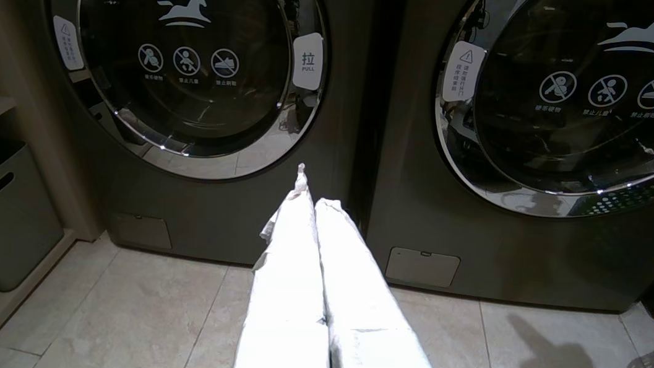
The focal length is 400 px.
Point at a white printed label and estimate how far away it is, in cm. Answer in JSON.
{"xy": [466, 56], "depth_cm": 67.3}
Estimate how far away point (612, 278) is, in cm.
91.4
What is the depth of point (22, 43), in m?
0.837
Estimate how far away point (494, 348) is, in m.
0.932
